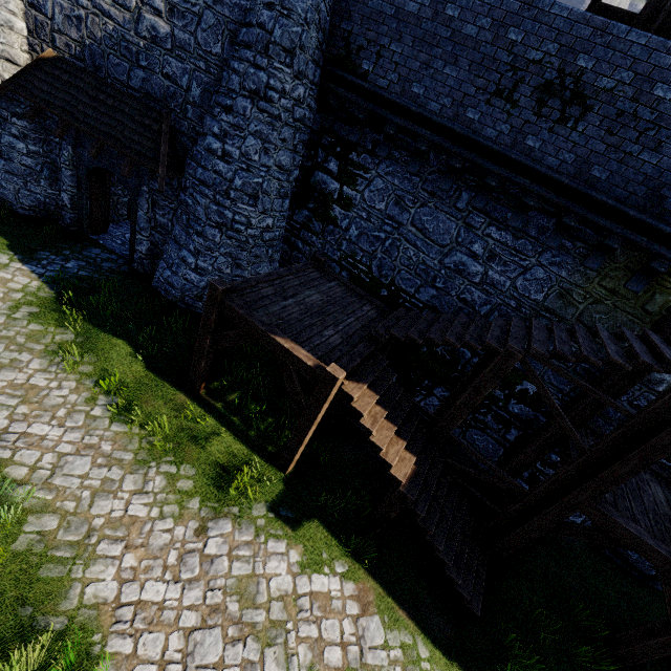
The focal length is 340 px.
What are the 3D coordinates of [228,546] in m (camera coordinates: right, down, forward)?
(-1.95, 3.84, 6.10)

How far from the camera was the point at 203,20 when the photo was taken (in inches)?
322

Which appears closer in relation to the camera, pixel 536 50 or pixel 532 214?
pixel 536 50

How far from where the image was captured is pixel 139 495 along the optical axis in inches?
250

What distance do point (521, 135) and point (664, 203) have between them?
314cm

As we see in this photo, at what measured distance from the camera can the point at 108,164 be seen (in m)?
11.0

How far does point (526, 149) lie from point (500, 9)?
9.14 feet

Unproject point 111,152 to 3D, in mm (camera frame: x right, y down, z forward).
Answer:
(-7167, -5858, 10742)

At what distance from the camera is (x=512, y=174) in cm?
786

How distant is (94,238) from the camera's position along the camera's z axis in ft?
41.4

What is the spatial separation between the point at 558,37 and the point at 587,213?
138 inches

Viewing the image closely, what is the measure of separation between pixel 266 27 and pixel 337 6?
221cm

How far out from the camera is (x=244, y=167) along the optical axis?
8.81 meters

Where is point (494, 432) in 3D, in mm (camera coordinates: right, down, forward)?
(5019, 3065, 10602)

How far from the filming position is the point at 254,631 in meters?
5.37

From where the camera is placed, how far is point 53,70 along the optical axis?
32.0 feet

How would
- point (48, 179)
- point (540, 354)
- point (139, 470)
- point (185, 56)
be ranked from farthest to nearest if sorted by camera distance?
point (48, 179), point (185, 56), point (139, 470), point (540, 354)

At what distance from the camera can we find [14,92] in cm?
981

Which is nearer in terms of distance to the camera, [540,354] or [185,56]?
[540,354]

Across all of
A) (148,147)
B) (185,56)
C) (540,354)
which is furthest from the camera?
(148,147)

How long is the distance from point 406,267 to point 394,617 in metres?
8.38

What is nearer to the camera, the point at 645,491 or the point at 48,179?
the point at 645,491

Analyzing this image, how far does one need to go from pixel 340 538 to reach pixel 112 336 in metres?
7.49
